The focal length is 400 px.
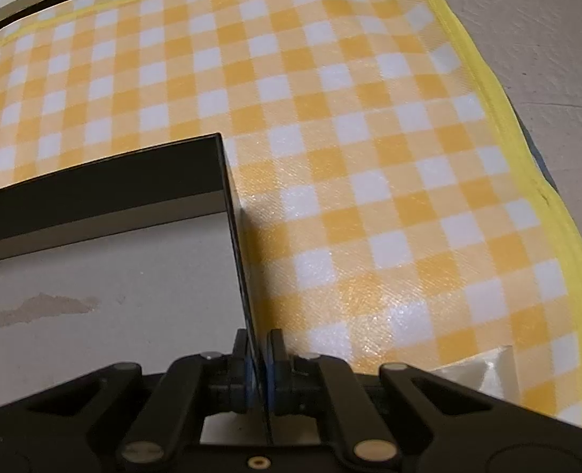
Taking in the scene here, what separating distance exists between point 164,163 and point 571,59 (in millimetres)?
357

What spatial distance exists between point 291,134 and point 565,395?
20.7 centimetres

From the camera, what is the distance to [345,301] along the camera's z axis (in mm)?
185

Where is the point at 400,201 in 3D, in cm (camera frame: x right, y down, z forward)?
(5.7, -1.8, 20.2)

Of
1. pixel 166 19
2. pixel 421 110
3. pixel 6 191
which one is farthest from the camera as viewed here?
pixel 166 19

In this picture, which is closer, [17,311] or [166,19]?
[17,311]

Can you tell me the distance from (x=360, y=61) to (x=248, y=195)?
11.5 centimetres

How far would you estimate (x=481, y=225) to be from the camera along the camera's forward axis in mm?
187

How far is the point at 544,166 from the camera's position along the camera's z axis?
0.748 ft

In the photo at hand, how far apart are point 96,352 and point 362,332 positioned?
135 mm

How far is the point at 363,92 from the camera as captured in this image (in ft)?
0.750

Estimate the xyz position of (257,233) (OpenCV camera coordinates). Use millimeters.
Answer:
(-17, -2, 203)

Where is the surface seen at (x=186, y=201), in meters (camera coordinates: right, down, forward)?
(-0.052, -0.017, 0.193)

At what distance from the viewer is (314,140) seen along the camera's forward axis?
22.1 cm

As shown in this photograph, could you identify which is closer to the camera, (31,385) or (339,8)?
(31,385)

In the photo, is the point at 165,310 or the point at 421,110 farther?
the point at 421,110

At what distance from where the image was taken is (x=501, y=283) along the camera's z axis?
0.172 metres

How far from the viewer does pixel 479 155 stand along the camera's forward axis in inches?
8.18

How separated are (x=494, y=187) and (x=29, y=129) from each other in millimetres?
303

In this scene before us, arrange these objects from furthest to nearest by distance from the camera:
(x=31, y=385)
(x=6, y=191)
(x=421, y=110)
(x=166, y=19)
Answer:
(x=166, y=19) > (x=421, y=110) > (x=31, y=385) > (x=6, y=191)

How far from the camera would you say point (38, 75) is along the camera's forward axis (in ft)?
0.808

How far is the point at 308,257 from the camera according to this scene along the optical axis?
195 mm

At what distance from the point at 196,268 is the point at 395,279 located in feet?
0.325
